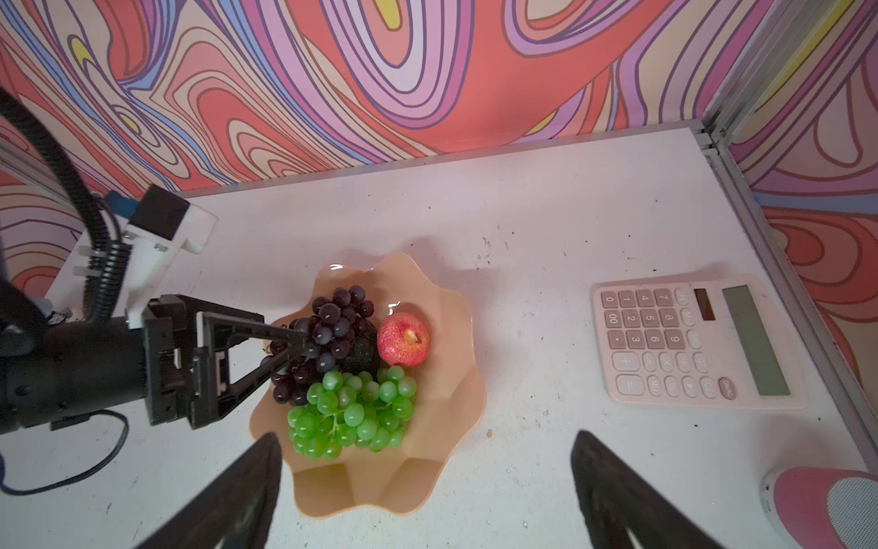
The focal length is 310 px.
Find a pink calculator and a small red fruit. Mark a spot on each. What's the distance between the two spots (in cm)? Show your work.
Pink calculator: pixel (693, 341), depth ≈ 32.2 cm
Small red fruit: pixel (404, 338), depth ≈ 34.3 cm
Gap across the image ≈ 30.6 cm
Depth gap = 34.3 - 32.2 = 2.1 cm
Distance = √(gap across the image² + depth gap²) = √(30.6² + 2.1²) = 30.7 cm
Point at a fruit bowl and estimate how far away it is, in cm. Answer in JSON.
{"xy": [388, 479], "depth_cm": 30.3}
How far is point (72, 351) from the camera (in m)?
0.186
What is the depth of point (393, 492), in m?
0.287
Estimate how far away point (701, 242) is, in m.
0.394
